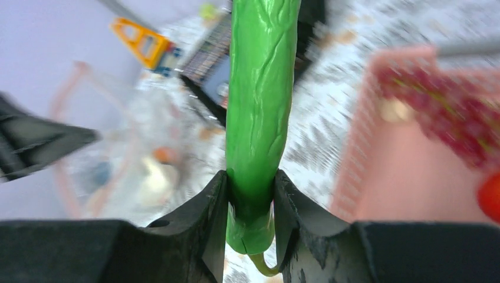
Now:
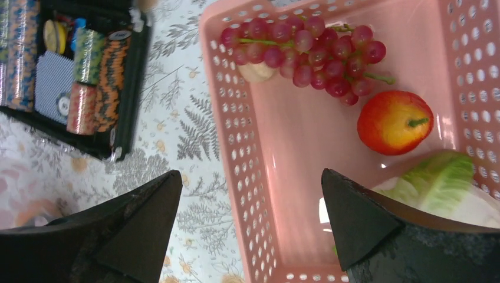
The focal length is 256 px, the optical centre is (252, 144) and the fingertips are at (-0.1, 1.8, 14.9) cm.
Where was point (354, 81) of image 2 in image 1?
[487, 146]
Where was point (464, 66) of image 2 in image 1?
out of view
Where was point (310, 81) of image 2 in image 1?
[443, 133]
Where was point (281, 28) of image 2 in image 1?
[436, 81]
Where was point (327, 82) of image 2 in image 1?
[460, 139]
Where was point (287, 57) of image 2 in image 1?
[431, 106]
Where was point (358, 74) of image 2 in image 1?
[494, 142]
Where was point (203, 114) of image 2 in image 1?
[327, 134]
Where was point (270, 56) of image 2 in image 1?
[416, 98]
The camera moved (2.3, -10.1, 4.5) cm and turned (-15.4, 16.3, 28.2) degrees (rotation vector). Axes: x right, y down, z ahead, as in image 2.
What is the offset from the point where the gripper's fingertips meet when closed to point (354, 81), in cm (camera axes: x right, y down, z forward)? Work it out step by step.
Match in image 1: (487, 146)
Lens distortion: small
With the camera's turn undone = (487, 146) rotated by (15.4, -16.3, -28.2) degrees = (355, -2)
Parallax in y = -2 - 81 = -83 px
Pixels from centre = -2 - 144 = -146 px
Depth = (focal length * move down - pixels from centre * move ahead) / parallax = (256 * (-10.1) - (-146) * 4.5) / (-83) = (-2585.6 - (-657)) / (-83) = -1928.6 / (-83) = 23.2 cm
Right of the camera = (x - centre x) * depth / focal length = (354 - 252) * 23.2 / 256 = 9.2 cm
Down from the camera = (y - centre y) * depth / focal length = (81 - 144) * 23.2 / 256 = -5.7 cm
From the fingertips = (right, down, depth) - fingertips = (9.2, -5.7, 23.2) - (-0.1, 1.8, 14.9) = (9.3, -7.5, 8.3) cm
Between the fingers? no
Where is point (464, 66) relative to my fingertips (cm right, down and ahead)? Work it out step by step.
Match in image 1: out of view, so can't triangulate
Depth: about 19.9 cm
Right of the camera: about 16.7 cm
Down from the camera: about -6.2 cm
From the fingertips = (right, down, depth) - fingertips = (16.7, -6.2, 19.9) - (-0.1, 1.8, 14.9) = (16.8, -8.0, 5.0) cm
Between the fingers? no
